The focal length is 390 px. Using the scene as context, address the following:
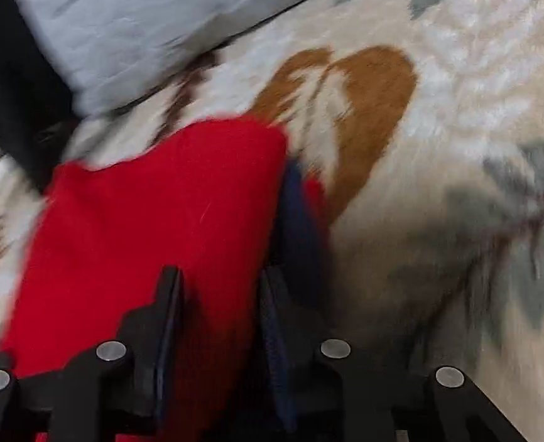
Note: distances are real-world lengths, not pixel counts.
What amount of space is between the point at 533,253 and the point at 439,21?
0.435 ft

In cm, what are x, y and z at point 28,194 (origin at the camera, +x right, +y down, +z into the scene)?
(-31.6, -2.8, 43.3)

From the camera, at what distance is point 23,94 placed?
325 mm

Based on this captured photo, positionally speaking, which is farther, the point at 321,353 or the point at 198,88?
the point at 198,88

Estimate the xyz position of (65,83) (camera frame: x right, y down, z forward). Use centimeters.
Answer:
(-22.5, -14.9, 35.9)

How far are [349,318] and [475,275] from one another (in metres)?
0.05

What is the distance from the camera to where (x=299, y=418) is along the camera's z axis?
0.236 feet

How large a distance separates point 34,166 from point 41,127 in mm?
44

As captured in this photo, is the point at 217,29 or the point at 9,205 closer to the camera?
the point at 217,29

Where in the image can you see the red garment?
(142,223)

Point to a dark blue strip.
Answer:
(301, 218)

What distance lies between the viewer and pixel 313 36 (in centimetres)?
22.9

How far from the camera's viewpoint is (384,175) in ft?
0.53

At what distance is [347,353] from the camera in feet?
0.27

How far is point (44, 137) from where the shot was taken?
1.182 feet

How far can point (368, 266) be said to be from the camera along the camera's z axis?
6.03 inches

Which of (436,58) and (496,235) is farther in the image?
(436,58)

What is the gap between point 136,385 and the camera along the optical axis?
7.3 centimetres

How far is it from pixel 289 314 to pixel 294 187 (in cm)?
6.8
